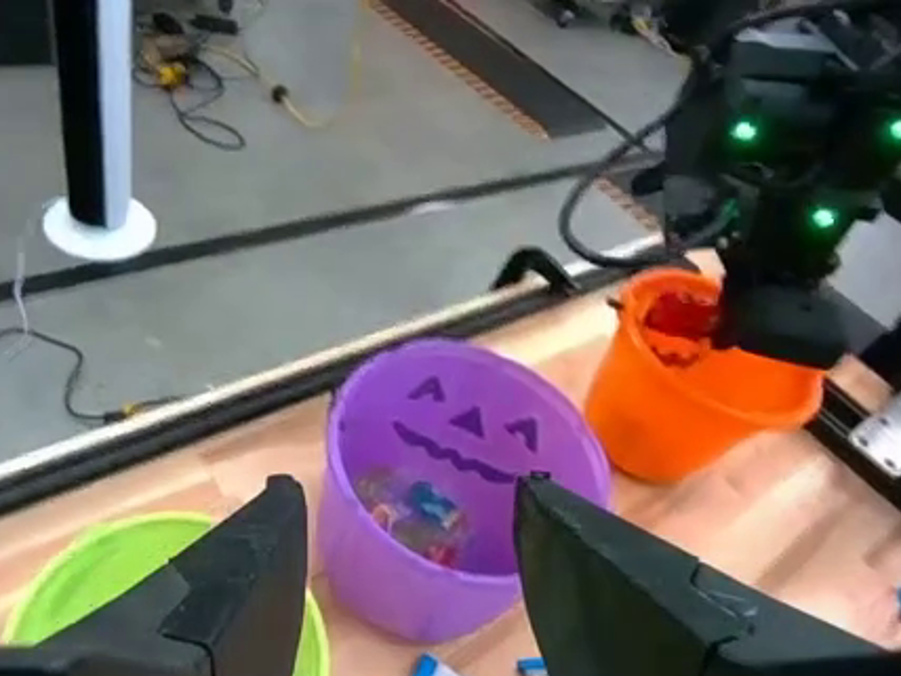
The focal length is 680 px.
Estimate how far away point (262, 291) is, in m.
1.91
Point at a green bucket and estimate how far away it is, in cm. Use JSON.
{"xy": [118, 550], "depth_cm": 35.6}
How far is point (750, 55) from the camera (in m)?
0.35
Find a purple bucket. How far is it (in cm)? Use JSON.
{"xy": [451, 418], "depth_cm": 50.8}
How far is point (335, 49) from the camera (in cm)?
300.9
